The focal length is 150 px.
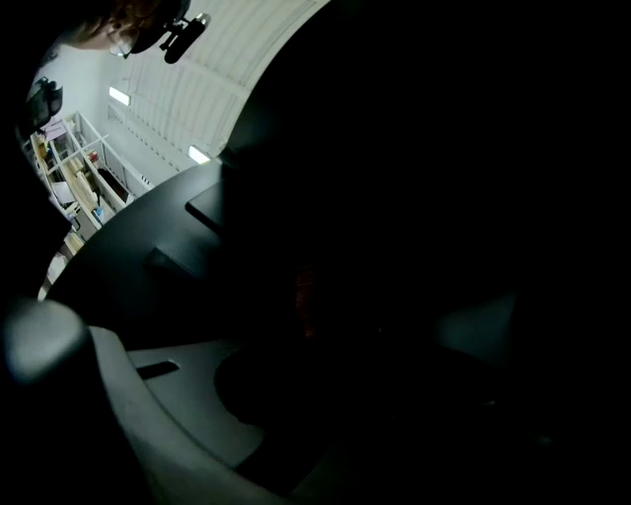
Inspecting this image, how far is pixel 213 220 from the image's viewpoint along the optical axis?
0.12 meters

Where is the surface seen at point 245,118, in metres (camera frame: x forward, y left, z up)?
(0.119, 0.076, 0.138)

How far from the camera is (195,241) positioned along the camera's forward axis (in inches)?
3.94

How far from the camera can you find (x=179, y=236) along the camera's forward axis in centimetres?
9.3

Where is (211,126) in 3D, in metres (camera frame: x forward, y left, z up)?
(1.529, 1.527, 1.781)

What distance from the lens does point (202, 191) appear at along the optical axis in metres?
0.12

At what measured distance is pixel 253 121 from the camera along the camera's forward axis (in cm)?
12.0

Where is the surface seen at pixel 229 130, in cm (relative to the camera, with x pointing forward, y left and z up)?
(156.9, 121.0, 164.4)

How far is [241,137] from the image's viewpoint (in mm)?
133

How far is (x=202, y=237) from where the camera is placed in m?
0.10

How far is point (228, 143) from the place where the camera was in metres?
0.14

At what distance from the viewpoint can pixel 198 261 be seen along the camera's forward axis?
94 mm
